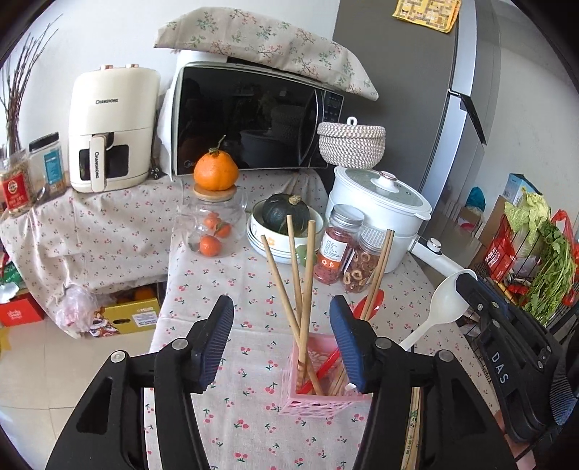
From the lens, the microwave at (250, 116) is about 446 millimetres away.
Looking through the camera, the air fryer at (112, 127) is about 317 millimetres away.
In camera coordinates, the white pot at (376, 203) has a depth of 370 millimetres.
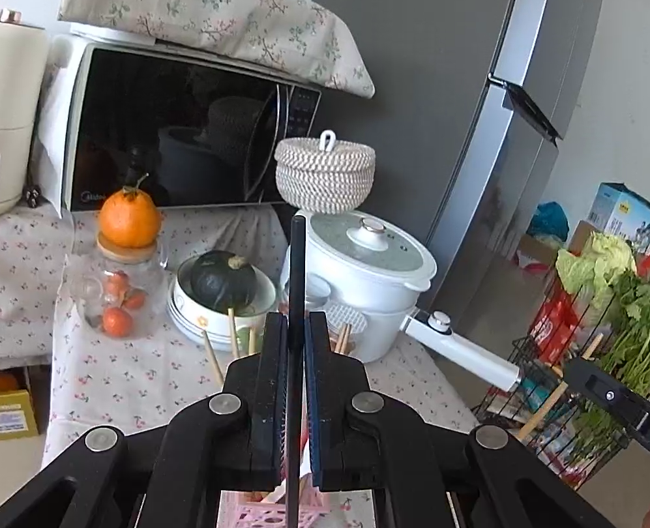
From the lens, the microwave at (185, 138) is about 584 millimetres away.
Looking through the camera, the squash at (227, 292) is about 546 millimetres away.
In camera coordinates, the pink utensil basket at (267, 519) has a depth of 296 millimetres.
